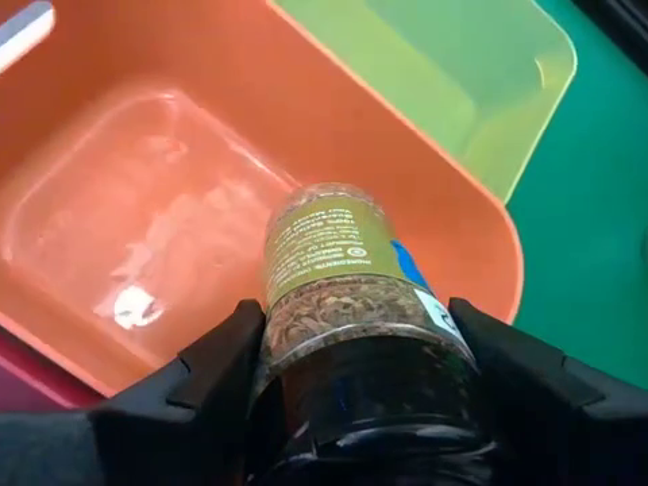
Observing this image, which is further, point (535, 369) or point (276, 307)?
point (276, 307)

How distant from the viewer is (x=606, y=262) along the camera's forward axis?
0.996 ft

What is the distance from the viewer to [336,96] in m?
0.17

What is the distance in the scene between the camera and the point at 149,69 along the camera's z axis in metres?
0.19

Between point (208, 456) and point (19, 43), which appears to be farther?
point (19, 43)

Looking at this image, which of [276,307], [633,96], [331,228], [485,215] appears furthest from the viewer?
[633,96]

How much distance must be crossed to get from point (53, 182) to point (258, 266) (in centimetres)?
9.8

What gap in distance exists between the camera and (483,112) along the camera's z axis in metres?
0.28

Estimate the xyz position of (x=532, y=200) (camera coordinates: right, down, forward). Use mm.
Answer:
(138, -28, 291)

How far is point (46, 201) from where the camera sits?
7.34 inches

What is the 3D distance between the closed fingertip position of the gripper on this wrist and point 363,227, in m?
0.02

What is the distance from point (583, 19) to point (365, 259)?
36.6 centimetres

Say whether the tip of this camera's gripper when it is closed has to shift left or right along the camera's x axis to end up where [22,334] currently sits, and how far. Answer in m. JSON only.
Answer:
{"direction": "left", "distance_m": 0.104}

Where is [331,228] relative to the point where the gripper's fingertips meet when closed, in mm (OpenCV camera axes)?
(-6, -24, 1)

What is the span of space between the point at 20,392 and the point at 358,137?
173mm

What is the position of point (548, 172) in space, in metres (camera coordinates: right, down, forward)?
(0.154, -0.048, 0.302)

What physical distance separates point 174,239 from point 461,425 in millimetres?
171

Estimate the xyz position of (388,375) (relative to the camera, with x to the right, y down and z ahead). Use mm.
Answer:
(10, 20, 67)

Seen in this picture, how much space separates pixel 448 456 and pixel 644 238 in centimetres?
33.9

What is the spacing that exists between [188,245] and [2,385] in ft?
0.31

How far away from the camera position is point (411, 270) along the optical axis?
101 millimetres

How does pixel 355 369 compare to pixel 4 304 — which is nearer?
pixel 355 369

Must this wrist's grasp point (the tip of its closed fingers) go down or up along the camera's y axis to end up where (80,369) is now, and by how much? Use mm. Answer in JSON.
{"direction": "down", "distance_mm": 21}

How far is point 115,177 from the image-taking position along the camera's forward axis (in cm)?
19.9

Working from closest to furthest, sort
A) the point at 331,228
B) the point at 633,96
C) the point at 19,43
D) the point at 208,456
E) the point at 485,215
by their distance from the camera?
the point at 208,456 < the point at 331,228 < the point at 19,43 < the point at 485,215 < the point at 633,96

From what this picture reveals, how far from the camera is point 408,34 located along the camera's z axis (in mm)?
273

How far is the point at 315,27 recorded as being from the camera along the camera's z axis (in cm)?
25.7
